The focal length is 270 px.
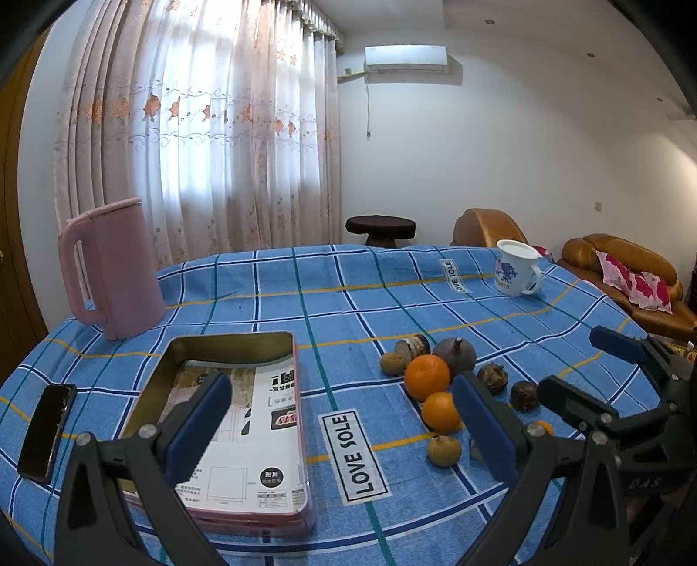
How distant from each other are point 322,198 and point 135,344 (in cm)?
212.0

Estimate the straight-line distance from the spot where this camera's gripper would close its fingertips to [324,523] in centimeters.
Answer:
12.3

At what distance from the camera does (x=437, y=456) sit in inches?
6.76

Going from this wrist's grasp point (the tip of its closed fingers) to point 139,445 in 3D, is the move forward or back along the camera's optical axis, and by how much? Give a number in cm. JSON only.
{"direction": "back", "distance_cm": 7.8}

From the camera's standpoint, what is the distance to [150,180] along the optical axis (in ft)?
2.58

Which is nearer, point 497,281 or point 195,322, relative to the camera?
point 195,322

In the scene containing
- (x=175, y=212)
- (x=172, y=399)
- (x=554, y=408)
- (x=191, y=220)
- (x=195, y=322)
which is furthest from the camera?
(x=191, y=220)

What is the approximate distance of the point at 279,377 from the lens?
0.27 m

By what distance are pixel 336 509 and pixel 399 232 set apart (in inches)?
83.62

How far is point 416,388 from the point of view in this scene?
0.24 m

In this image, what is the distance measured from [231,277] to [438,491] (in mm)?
457

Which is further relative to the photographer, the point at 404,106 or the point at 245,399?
the point at 404,106

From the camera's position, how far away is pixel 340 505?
0.15m

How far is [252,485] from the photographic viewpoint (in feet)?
0.52

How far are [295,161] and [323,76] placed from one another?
0.96 metres

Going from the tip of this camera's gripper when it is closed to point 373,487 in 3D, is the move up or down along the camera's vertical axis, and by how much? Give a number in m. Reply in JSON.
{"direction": "down", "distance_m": 0.108}

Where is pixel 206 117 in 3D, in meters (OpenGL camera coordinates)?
(-0.651, 0.874, -0.947)

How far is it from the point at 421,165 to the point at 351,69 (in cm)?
128.2

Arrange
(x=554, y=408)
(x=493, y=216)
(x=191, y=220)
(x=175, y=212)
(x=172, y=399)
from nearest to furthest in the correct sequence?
(x=554, y=408), (x=172, y=399), (x=175, y=212), (x=191, y=220), (x=493, y=216)

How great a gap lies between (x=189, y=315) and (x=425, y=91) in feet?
8.97

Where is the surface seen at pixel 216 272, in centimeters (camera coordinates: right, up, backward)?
(-23.5, 4.8, -46.5)

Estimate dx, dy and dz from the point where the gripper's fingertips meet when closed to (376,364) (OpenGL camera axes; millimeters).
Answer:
(41, -42, -169)

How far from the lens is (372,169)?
2.42m

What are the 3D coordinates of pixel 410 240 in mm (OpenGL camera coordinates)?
(689, 567, -2551)

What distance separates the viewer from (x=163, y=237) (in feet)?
2.96

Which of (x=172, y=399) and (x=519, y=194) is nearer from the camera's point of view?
(x=172, y=399)

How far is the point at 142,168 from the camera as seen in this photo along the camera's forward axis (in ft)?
2.45
